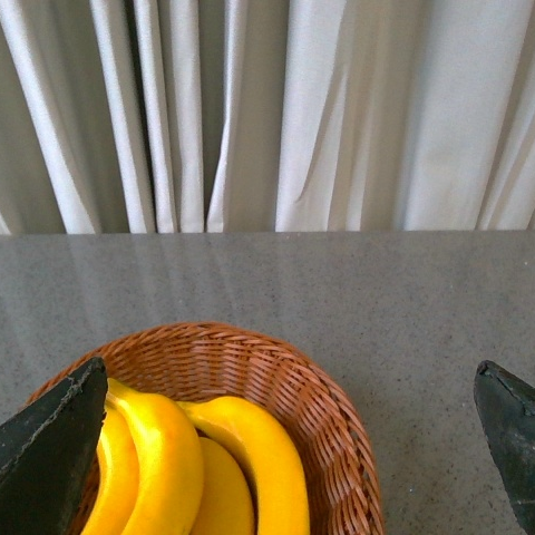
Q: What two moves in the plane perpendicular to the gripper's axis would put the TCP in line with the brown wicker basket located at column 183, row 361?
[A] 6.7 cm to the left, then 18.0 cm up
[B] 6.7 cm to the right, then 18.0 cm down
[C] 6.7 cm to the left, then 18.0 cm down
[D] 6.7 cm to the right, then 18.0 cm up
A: C
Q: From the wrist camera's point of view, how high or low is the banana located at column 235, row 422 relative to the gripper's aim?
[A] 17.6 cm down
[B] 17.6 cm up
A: A
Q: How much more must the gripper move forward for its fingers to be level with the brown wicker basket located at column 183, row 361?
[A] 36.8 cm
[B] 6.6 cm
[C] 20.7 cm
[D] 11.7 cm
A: C
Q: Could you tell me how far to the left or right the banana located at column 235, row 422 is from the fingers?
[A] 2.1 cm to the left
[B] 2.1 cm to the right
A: A
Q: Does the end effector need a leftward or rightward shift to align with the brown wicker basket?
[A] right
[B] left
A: B
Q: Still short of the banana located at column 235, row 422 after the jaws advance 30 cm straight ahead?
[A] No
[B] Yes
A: A
